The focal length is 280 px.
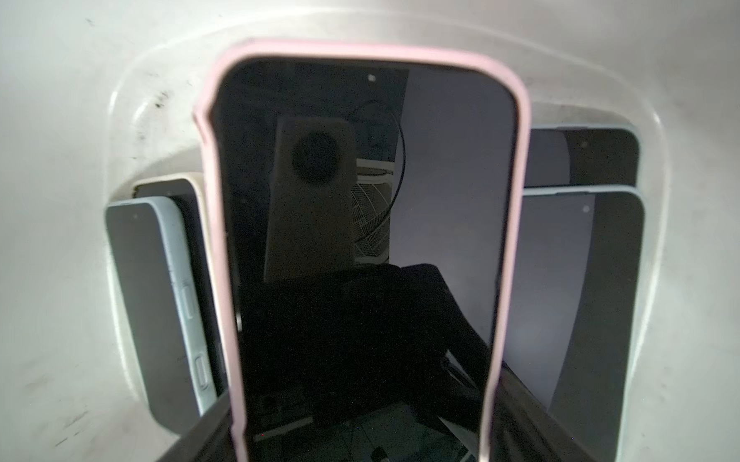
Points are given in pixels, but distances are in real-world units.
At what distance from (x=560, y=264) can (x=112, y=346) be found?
0.300 metres

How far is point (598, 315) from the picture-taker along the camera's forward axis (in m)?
0.142

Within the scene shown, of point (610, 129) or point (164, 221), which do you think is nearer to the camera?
point (610, 129)

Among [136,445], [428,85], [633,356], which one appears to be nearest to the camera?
[428,85]

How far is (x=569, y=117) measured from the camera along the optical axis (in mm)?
141

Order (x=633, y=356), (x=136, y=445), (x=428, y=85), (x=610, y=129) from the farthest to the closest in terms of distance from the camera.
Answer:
(x=136, y=445)
(x=633, y=356)
(x=610, y=129)
(x=428, y=85)

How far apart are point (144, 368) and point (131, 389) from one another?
0.120ft

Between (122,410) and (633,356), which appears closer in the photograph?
(633,356)

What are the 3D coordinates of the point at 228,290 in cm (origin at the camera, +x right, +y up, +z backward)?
(-3.6, -1.4, -7.1)

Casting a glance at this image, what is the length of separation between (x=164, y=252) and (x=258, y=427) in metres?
0.130

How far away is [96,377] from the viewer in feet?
0.642

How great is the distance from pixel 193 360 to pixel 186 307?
0.031m

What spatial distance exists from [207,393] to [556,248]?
210mm

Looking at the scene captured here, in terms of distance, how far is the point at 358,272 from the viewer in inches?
3.15

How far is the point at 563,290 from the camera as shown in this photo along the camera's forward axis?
0.139 metres

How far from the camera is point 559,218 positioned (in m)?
0.131

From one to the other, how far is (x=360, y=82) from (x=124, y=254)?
0.657 feet

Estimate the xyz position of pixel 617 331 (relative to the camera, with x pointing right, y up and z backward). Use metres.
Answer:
(0.127, -0.048, -0.143)

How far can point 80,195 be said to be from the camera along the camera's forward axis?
18.1cm

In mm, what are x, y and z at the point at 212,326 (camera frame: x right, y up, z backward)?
(-96, -54, -170)

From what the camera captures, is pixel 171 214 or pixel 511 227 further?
pixel 171 214

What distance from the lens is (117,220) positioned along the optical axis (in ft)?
0.584

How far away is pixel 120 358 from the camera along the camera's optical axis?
0.701ft
